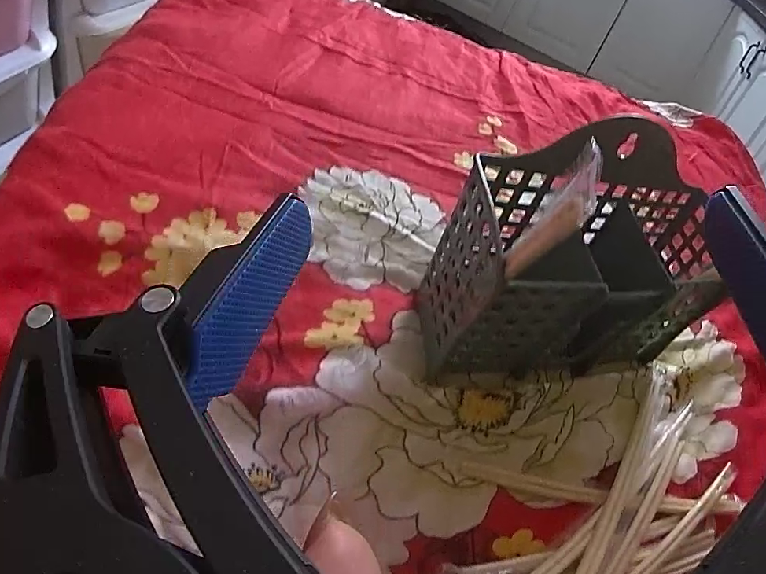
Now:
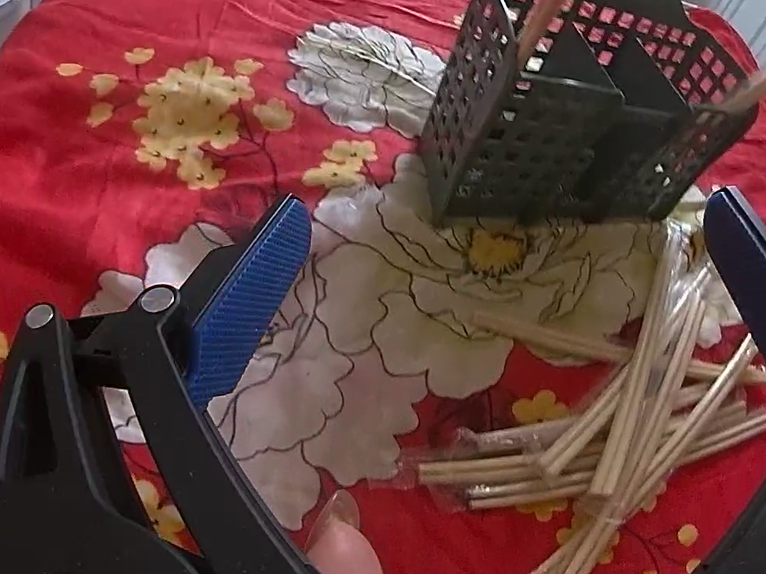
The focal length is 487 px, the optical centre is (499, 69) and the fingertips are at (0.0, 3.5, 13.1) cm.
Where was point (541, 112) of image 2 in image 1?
[529, 304]
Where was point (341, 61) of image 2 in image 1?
[341, 215]
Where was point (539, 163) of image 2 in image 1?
[528, 337]
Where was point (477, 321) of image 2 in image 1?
[465, 471]
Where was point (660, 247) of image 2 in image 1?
[643, 392]
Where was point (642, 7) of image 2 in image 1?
[637, 178]
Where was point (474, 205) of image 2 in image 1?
[466, 366]
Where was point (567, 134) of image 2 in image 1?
[554, 316]
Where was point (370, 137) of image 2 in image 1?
[368, 295]
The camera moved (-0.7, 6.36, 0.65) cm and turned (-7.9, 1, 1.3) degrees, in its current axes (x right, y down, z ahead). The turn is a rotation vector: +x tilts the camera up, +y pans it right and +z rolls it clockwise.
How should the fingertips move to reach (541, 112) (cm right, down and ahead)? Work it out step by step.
Match in image 1: (529, 304)
Lens distortion: too large to triangulate
Depth by eye ≈ 21.9 cm
Right of the camera = (x - centre x) · depth / focal length = (541 - 499) · 21.9 / 487 = 1.9 cm
Down from the camera = (y - centre y) · depth / focal length = (112 - 69) · 21.9 / 487 = 1.9 cm
From the fingertips = (right, down, depth) - fingertips = (1.9, 1.9, 21.9) - (0.0, 3.5, 13.1) = (1.9, -1.6, 8.8) cm
Would the fingertips close on that exact spot? no
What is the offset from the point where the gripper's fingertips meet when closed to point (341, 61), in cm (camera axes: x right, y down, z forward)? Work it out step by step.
Match in image 1: (341, 215)
Lens distortion: too large to triangulate
Depth by eye ≈ 31.3 cm
Right of the camera ≈ -10.6 cm
Down from the camera ≈ -0.5 cm
From the fingertips = (right, down, depth) - fingertips = (-10.6, -0.5, 31.3) - (0.0, 3.5, 13.1) = (-10.6, -4.0, 18.2) cm
Would the fingertips close on that exact spot? no
